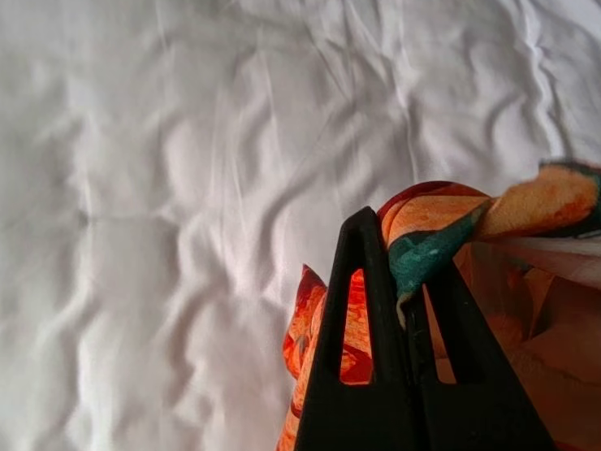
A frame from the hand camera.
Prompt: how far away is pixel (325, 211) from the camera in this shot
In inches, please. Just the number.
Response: 14.9

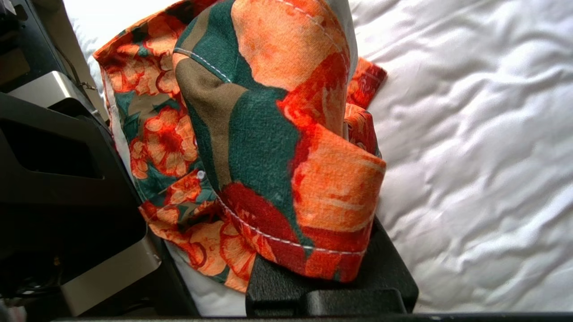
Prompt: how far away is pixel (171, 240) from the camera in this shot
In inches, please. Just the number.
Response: 17.7

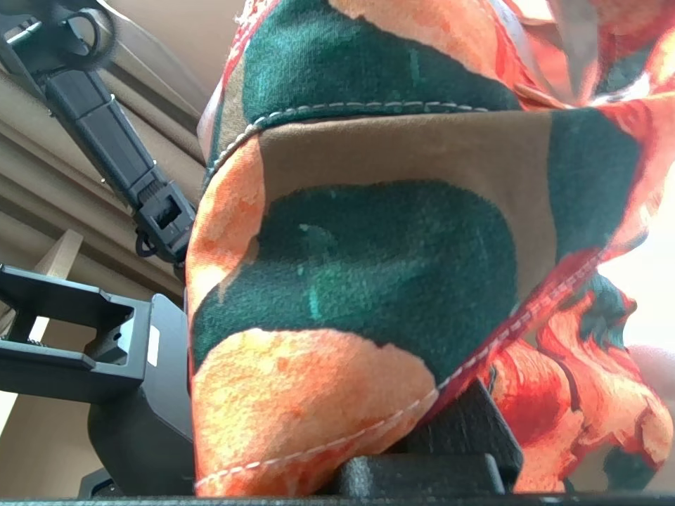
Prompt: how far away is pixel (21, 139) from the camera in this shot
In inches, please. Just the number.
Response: 57.1

